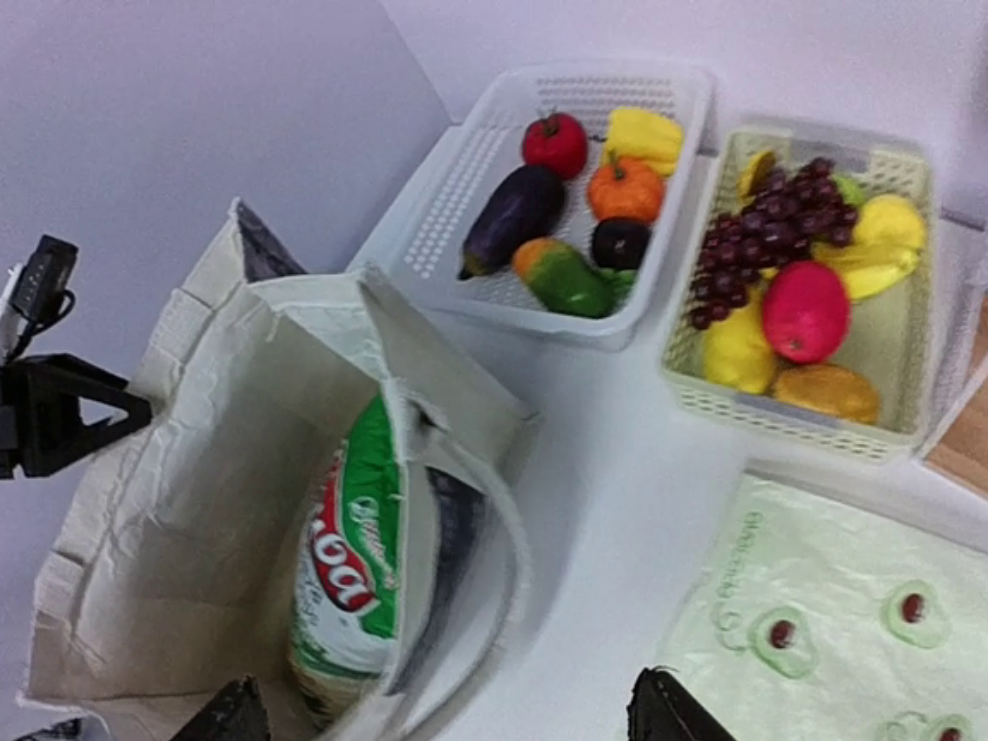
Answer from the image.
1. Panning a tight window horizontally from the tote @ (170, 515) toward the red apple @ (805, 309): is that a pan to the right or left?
Right
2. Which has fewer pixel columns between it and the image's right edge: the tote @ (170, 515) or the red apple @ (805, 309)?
The red apple
